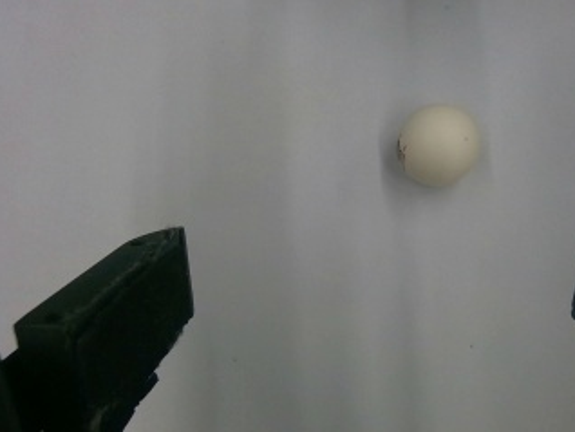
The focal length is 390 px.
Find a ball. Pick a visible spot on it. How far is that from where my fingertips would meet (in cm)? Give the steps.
Where the fingertips would meet: at (380, 241), depth ≈ 11.4 cm
Ball: at (438, 145), depth ≈ 18.1 cm
Ahead = object depth - fingertip depth = 18.1 - 11.4 = 6.7 cm
Right of the fingertips ≈ 3.2 cm
Down from the fingertips ≈ -4.0 cm
Total distance = sqrt(ahead^2 + right^2 + down^2) = sqrt(6.7^2 + 3.2^2 + (-4.0)^2) = 8.4 cm
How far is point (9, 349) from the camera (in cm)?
24.4
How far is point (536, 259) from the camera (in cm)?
20.3
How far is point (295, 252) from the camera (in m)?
0.22
